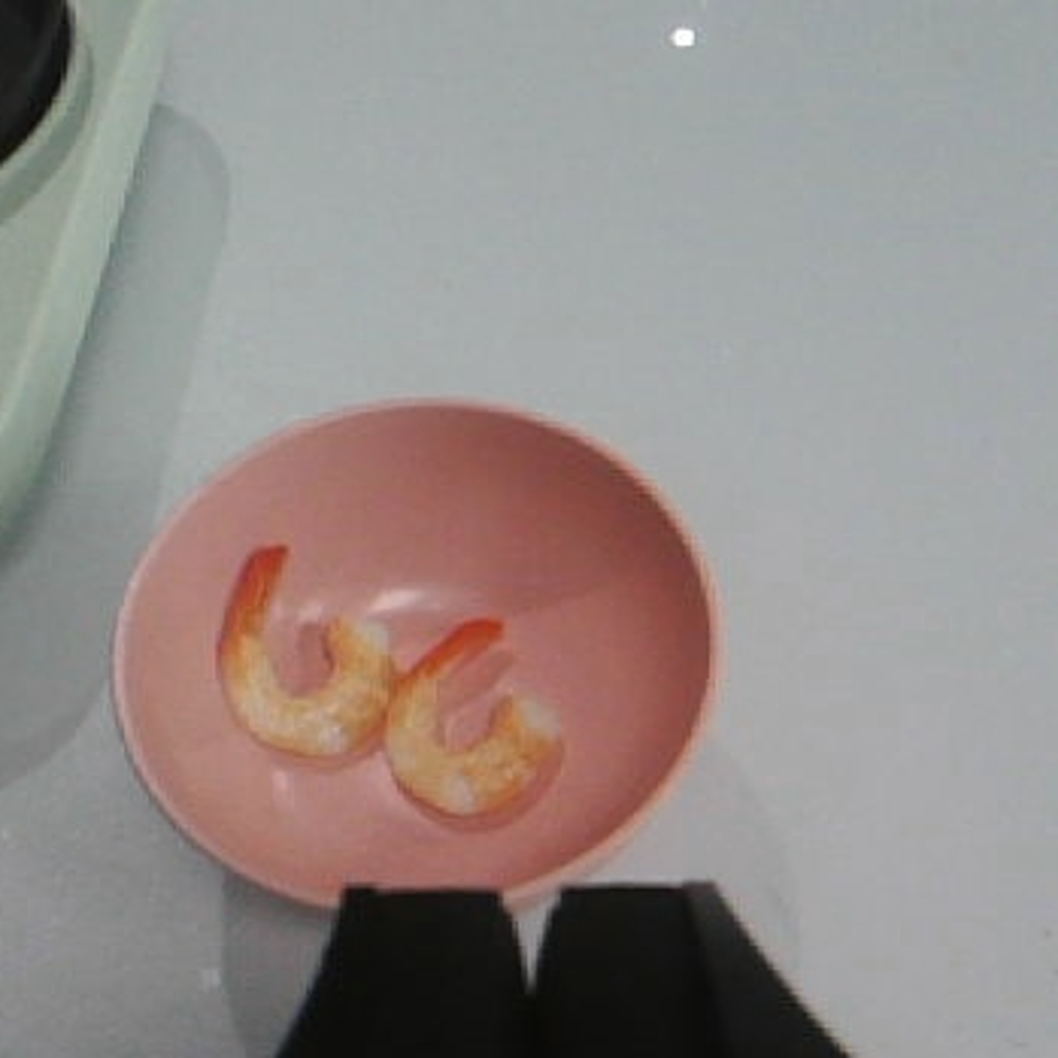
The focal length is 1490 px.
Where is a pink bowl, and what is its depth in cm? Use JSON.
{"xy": [422, 516], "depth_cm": 38.1}
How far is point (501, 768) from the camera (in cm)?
36.3
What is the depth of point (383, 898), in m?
0.112
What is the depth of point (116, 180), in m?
0.436
